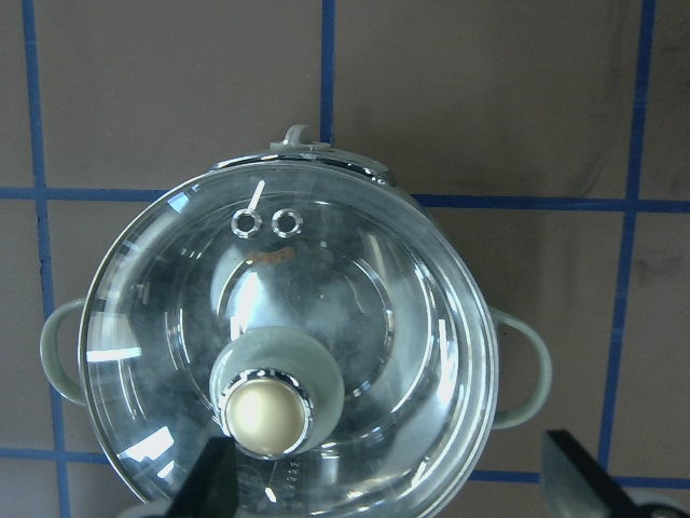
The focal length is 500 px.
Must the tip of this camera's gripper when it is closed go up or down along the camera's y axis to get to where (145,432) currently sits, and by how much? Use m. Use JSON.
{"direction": "down", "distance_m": 0.050}

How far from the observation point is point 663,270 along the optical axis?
1.316 ft

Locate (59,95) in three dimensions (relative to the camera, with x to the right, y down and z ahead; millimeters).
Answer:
(-237, -130, 402)

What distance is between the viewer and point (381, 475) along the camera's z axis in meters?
0.315

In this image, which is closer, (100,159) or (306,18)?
(306,18)

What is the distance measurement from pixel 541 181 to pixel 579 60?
9.4 centimetres

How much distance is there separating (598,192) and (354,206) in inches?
8.83

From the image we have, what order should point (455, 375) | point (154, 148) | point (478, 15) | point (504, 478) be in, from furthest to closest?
point (504, 478) → point (154, 148) → point (478, 15) → point (455, 375)

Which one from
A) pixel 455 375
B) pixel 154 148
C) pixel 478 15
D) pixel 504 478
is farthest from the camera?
pixel 504 478

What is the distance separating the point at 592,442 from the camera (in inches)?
16.80

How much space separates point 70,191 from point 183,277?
0.554 feet

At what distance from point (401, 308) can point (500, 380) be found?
0.449 ft

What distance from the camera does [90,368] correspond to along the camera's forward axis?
0.291m

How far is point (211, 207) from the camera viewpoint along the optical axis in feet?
0.928

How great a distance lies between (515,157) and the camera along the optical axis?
1.290 ft

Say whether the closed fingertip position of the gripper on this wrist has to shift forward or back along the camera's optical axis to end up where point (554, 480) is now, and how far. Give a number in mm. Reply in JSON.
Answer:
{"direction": "back", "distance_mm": 24}

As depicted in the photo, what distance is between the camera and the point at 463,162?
1.299 ft

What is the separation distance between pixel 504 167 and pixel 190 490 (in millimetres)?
345

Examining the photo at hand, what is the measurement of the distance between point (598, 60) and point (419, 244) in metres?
0.230

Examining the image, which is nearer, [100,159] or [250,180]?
[250,180]

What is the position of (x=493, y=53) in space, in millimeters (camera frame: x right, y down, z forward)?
(109, -155, 382)

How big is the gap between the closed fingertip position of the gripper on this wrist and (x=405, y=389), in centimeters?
19.4

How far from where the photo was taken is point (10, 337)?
0.438 meters

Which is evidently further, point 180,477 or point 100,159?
point 100,159

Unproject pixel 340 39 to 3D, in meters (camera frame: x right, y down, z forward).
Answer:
(-0.009, -0.167, 0.386)

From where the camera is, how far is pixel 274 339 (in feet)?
0.817

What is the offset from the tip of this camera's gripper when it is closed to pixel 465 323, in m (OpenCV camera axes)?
(0.054, -0.022, 0.124)
